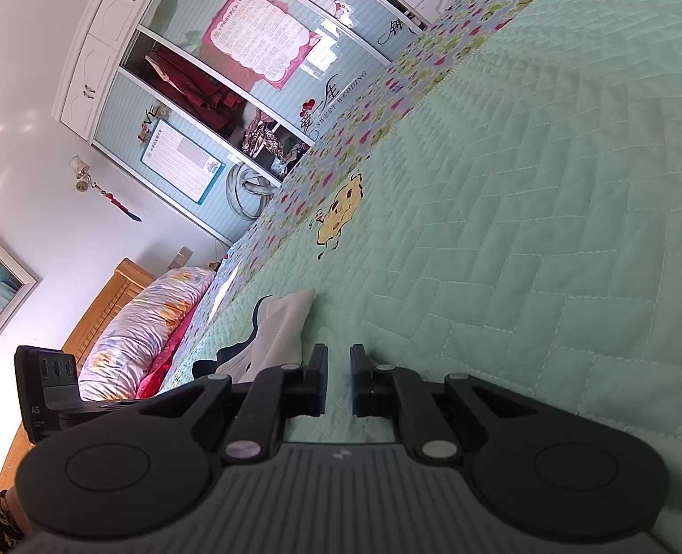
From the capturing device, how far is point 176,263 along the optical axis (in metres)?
2.111

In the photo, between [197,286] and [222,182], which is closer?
[197,286]

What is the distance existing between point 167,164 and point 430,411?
8.470 feet

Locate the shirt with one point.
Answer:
(280, 326)

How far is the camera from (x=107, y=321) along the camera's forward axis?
1.417 m

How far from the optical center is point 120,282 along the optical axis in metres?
1.583

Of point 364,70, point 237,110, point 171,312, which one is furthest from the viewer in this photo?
point 237,110

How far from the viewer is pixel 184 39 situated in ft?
4.944

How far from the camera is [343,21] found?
1.412 metres

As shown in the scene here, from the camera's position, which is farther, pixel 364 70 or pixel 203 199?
pixel 203 199

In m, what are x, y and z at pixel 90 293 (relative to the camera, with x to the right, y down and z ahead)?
(-1.478, 0.101, 1.553)

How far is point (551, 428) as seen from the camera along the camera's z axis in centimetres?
5.5

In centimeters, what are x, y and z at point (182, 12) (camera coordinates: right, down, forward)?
(-98.8, -162.5, 138.3)

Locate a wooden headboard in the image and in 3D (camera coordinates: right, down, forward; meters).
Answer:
(110, 304), at (-1.241, 0.147, 1.476)

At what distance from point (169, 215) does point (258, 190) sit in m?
0.745

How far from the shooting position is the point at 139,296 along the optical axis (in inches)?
51.39

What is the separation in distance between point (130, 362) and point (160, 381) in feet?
0.450

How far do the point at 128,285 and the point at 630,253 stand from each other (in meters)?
2.006

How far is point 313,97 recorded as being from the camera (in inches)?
68.12

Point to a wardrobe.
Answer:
[235, 84]
